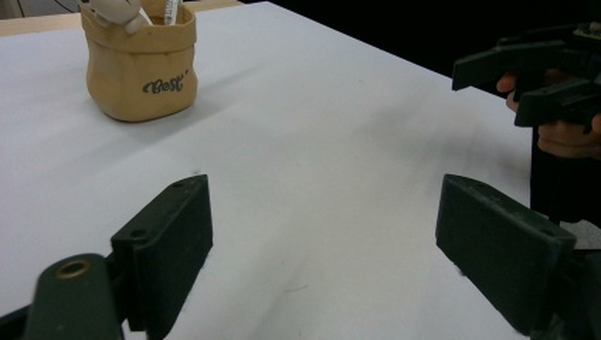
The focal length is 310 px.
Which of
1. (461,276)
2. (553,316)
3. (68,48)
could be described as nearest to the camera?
(553,316)

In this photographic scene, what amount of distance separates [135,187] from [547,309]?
0.210 m

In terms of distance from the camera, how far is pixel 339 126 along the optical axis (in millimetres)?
312

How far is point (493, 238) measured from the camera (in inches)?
2.98

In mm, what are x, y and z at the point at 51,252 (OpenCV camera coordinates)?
(-128, 43, 157)

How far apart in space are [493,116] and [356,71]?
0.651 feet

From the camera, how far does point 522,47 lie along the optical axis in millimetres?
236

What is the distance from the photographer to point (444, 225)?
0.093 metres

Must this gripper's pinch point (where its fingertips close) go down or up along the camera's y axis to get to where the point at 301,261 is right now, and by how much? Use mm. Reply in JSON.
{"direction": "down", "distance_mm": 49}

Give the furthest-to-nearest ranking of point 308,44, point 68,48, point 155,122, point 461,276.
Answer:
point 308,44, point 68,48, point 155,122, point 461,276

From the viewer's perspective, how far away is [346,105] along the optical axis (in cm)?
35.1

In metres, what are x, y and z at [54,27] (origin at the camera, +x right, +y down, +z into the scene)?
(-0.307, -0.179, 0.383)

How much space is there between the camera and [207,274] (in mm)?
166

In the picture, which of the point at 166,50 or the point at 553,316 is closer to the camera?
the point at 553,316

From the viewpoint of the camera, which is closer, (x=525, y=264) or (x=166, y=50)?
(x=525, y=264)

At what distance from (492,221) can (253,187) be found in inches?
6.61

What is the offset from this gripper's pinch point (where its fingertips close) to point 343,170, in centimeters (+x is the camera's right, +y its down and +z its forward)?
(2.7, -0.6, 14.7)

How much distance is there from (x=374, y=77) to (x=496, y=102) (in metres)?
0.198

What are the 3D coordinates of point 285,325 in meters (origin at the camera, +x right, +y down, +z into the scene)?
(-0.007, 0.079, 0.155)

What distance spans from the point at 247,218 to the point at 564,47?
271mm

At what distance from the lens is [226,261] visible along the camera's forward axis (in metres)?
0.174

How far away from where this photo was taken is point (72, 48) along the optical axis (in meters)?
0.316

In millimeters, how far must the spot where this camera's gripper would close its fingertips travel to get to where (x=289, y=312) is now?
85

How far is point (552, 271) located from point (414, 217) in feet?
0.583

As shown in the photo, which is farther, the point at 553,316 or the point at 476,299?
the point at 476,299

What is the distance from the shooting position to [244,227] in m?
0.195

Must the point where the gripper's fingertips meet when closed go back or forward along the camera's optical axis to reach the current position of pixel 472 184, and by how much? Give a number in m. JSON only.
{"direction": "back", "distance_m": 0.026}
